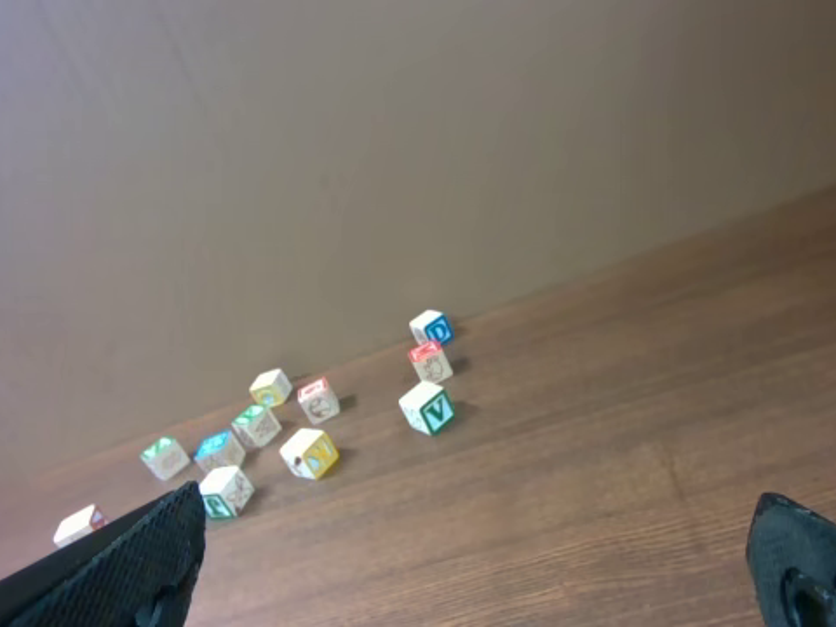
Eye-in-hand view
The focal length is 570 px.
How far across, left or right, is the cube near (310, 453) from the jaws? For the fingers to line up with the cube near (310, 453), the hand should shift 138mm to the left.
How far forward is the cube near (310, 453), measured from the fingertips along where the gripper points? The along-axis distance from the fingertips to the cube near (310, 453) works out to 298mm.
